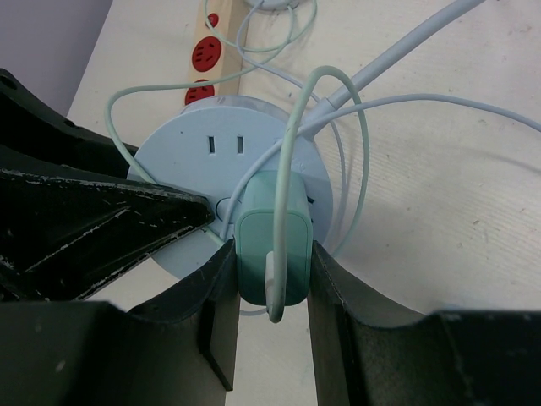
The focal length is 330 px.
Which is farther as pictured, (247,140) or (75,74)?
(75,74)

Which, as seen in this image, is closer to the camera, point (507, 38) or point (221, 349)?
point (221, 349)

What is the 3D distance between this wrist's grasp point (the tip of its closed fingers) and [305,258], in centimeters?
2.7

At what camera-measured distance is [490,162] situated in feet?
0.730

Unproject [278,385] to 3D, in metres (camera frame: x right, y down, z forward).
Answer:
(0.001, 0.148, 0.276)

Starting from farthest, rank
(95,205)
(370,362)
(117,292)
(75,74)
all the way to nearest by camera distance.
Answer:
(75,74) > (117,292) > (95,205) > (370,362)

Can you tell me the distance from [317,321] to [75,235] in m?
0.104

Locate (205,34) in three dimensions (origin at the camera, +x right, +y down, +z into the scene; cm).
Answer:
(-7.2, -17.4, 33.0)

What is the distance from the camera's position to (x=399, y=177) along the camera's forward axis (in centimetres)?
25.0

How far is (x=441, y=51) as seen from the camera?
247mm

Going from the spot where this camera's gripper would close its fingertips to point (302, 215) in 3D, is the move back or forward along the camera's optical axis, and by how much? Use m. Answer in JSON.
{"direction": "back", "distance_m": 0.029}

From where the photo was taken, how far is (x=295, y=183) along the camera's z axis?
0.472ft

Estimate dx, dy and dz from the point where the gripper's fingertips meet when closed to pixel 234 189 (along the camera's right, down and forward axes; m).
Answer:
(-0.018, -0.026, 0.006)

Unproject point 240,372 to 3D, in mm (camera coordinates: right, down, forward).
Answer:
(-33, 146, 294)

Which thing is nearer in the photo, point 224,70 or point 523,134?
point 523,134

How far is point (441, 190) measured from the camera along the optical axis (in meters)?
0.235

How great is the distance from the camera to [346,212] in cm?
26.7

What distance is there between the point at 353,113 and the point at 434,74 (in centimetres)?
6.5

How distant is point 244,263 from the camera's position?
0.410ft

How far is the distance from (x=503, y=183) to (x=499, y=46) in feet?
0.319

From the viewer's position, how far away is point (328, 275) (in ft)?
0.333

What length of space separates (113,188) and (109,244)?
0.087ft

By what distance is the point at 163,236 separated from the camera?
153 mm

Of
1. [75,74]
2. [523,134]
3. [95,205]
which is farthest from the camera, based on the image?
[75,74]

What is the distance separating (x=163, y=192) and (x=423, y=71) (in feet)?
0.711

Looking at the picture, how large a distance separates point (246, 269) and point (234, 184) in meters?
0.045

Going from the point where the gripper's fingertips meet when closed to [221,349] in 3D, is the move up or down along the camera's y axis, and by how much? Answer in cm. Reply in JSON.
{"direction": "down", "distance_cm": 2.3}
